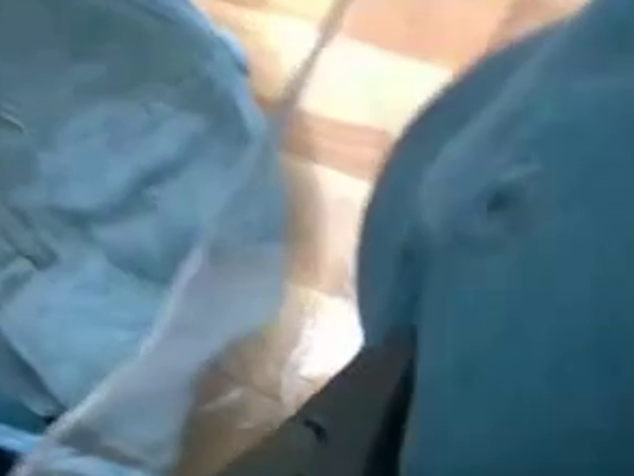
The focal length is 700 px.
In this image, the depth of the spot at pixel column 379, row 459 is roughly 67 millimeters.
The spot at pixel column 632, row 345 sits 64 millimeters from the camera.
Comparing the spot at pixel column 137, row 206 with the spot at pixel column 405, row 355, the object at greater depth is the spot at pixel column 137, row 206.
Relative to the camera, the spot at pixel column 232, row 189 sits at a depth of 255 millimeters.
